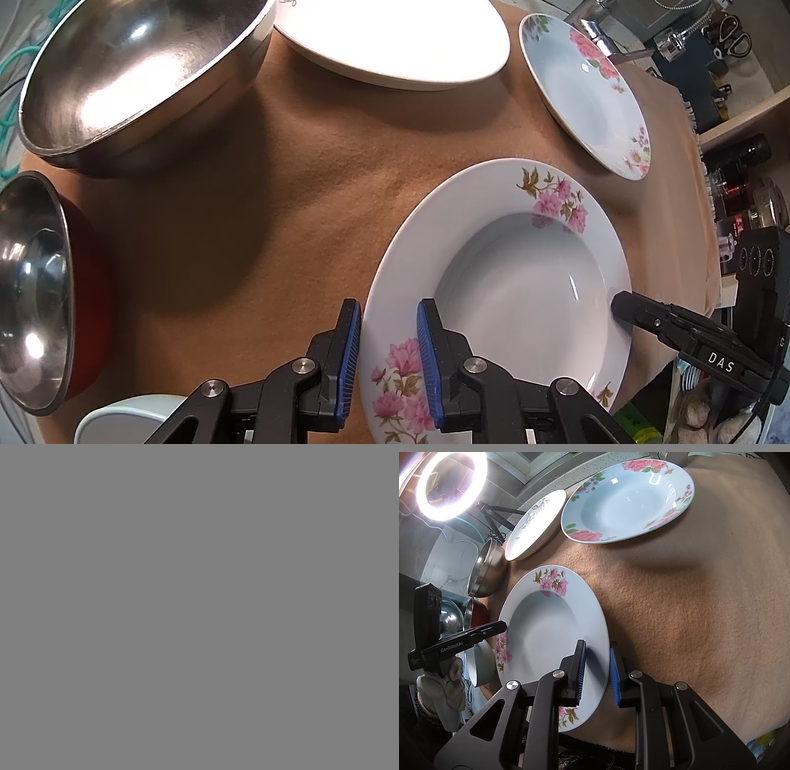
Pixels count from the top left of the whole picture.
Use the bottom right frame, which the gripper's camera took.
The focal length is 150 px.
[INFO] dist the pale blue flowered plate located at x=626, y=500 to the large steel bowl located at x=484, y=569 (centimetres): 27
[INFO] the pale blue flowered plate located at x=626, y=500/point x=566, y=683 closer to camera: point x=566, y=683
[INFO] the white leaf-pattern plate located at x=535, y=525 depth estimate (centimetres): 29
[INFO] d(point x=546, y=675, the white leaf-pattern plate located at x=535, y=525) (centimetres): 33
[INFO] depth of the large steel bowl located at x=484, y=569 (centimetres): 23
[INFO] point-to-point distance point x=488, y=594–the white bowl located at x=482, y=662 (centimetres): 15
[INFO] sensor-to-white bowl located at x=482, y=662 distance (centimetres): 20
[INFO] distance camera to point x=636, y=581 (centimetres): 14
